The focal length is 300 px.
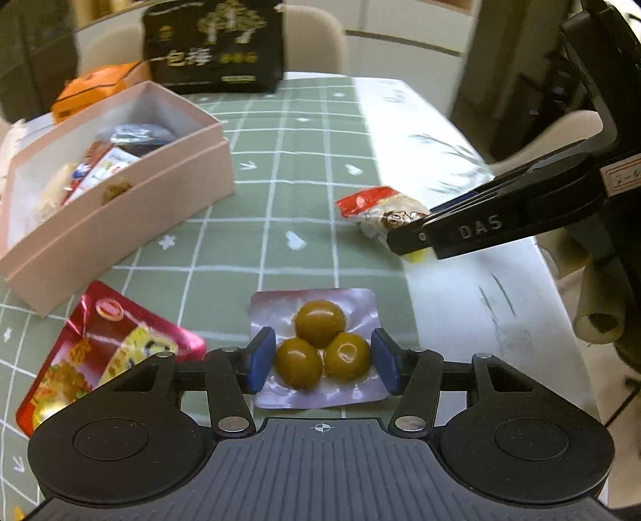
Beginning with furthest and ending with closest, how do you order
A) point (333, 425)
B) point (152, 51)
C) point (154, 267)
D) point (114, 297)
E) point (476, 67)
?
1. point (476, 67)
2. point (152, 51)
3. point (154, 267)
4. point (114, 297)
5. point (333, 425)

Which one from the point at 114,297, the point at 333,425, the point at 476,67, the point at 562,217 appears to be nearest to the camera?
the point at 333,425

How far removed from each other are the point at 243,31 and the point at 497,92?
2757mm

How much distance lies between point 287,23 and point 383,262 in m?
0.71

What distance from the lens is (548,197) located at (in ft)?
0.34

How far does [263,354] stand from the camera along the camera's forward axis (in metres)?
0.12

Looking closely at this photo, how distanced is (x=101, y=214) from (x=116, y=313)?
6.6 cm

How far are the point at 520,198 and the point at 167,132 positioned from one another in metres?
0.33

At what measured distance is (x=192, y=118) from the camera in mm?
222

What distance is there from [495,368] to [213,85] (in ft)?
1.55

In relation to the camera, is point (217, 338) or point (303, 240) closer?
point (217, 338)

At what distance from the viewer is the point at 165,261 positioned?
19.6cm

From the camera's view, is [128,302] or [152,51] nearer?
[128,302]

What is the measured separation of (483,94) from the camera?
2120mm

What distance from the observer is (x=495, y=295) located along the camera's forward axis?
0.635ft

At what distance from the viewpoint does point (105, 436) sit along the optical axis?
0.05 metres

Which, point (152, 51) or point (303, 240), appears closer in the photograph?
point (303, 240)

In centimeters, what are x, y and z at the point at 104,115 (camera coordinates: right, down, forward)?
(-25.1, -17.4, 24.8)

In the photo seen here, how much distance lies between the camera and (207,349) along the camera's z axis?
0.16m

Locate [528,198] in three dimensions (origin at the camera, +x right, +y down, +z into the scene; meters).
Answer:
(0.093, -0.029, 0.108)

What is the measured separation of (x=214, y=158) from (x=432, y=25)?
44.54 inches

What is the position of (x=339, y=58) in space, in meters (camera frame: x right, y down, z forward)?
(0.047, -0.511, 0.614)

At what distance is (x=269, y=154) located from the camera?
27.8 centimetres
